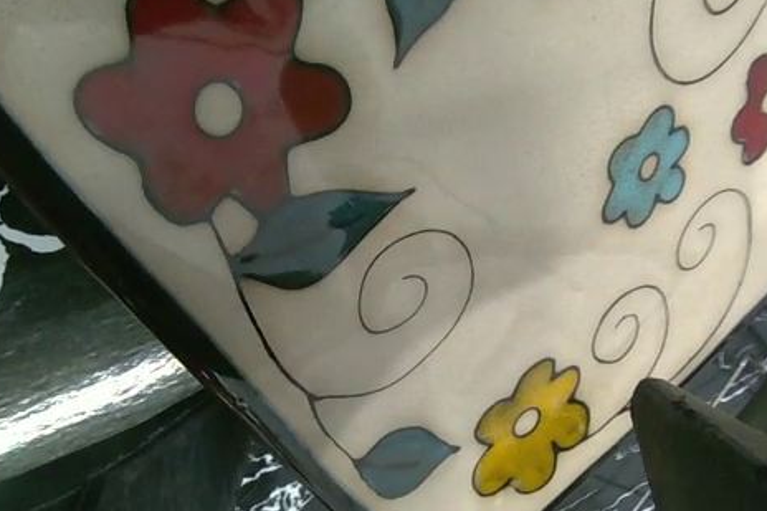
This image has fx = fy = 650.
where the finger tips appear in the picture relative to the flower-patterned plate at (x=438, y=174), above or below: below
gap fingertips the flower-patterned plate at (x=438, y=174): 4.9 cm
